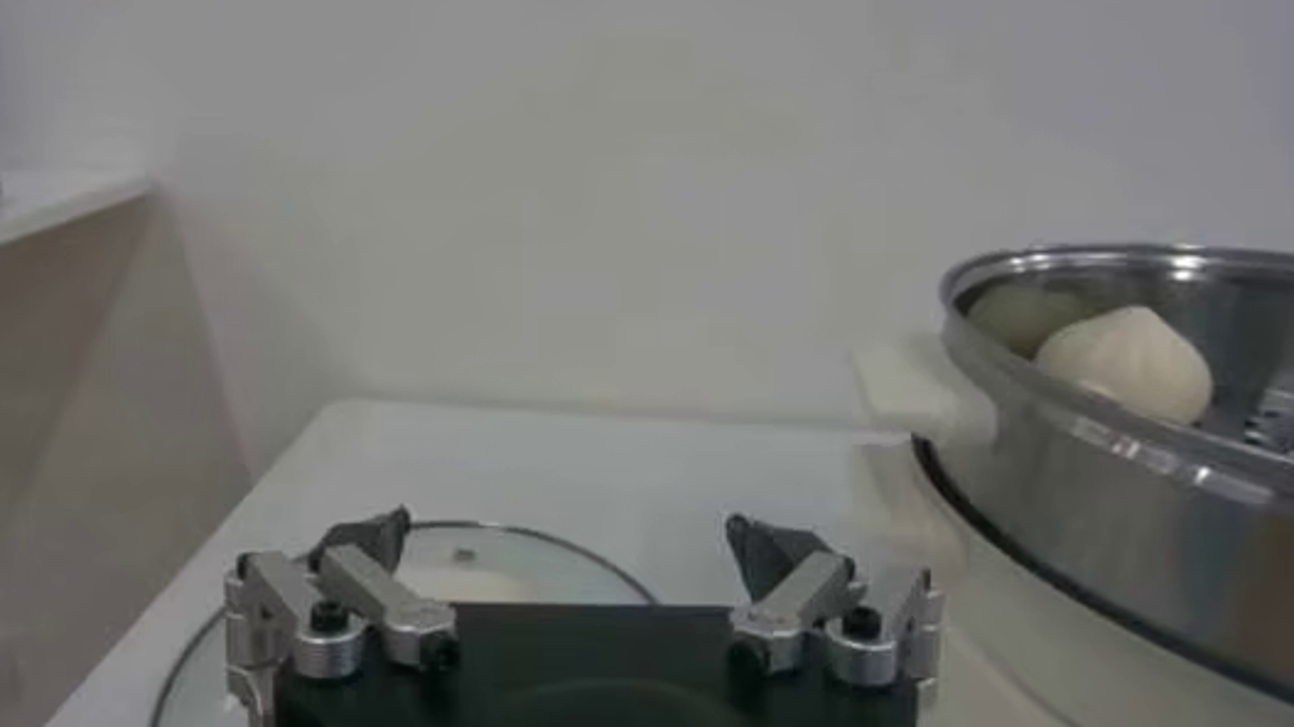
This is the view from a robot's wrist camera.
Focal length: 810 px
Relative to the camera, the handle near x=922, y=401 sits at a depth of 325 mm.
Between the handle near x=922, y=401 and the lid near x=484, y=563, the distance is 302 mm.
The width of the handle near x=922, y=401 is 45 mm.
